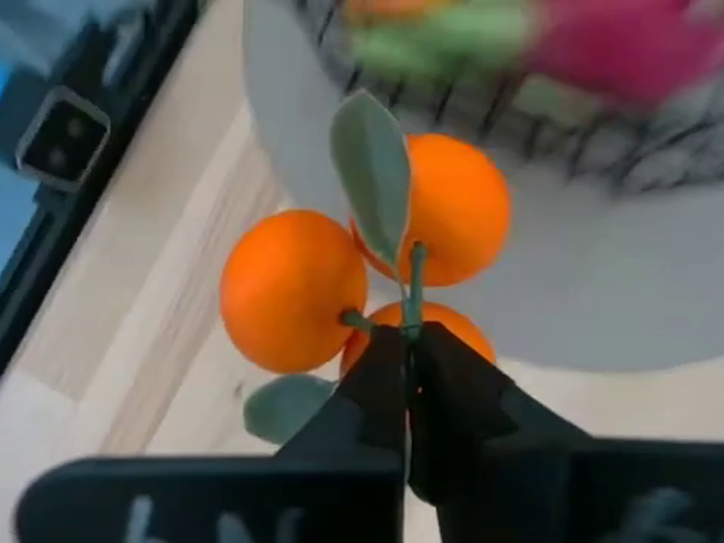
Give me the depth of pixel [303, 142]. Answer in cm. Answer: 26.8cm
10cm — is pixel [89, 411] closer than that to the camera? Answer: no
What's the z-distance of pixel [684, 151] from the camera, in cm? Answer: 25.9cm
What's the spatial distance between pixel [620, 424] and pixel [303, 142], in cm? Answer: 22.1cm
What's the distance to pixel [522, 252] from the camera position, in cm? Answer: 25.9cm
